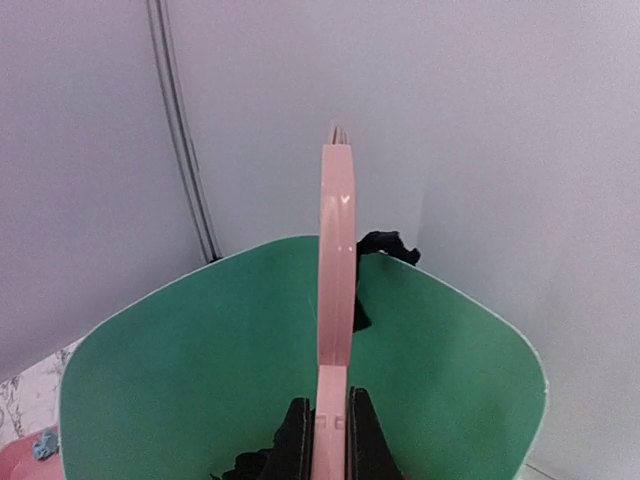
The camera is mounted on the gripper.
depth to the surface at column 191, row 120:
588 millimetres
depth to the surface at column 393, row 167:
294 millimetres
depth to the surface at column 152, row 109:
574 millimetres
